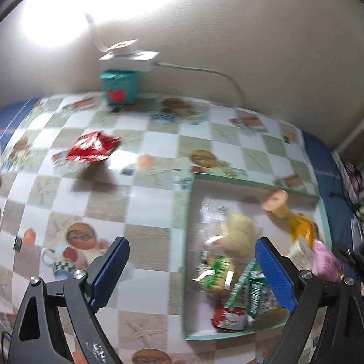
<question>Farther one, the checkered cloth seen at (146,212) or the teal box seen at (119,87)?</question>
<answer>The teal box sits farther back.</answer>
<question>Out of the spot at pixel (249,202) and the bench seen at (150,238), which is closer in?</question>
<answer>the bench seen at (150,238)</answer>
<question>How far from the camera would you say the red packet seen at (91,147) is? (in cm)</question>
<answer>24.0 cm or so.</answer>
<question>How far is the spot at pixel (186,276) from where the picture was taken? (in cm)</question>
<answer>Around 20.4 cm.</answer>
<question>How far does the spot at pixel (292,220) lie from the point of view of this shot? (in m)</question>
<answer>Estimated at 0.258 m.</answer>
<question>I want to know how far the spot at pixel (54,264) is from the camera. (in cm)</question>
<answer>Its depth is about 18.0 cm.</answer>
